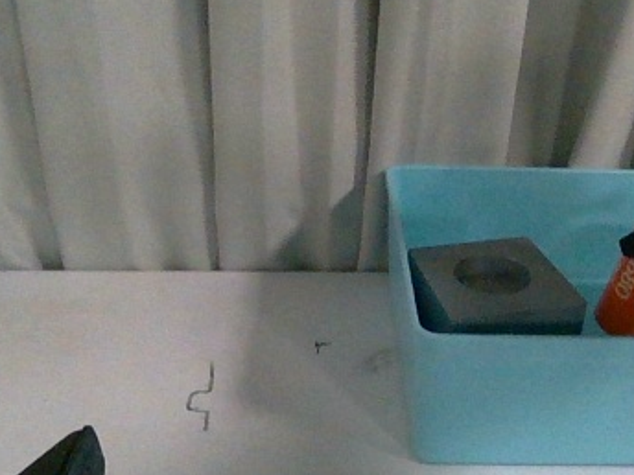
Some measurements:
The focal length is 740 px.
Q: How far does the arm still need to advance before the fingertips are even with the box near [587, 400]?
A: roughly 24.9 centimeters
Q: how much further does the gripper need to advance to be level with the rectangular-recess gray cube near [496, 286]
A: roughly 33.6 centimeters
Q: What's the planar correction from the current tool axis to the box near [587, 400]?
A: 14.4 centimeters right, 19.6 centimeters down
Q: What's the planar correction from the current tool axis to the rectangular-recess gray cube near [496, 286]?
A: 10.8 centimeters right, 17.2 centimeters down
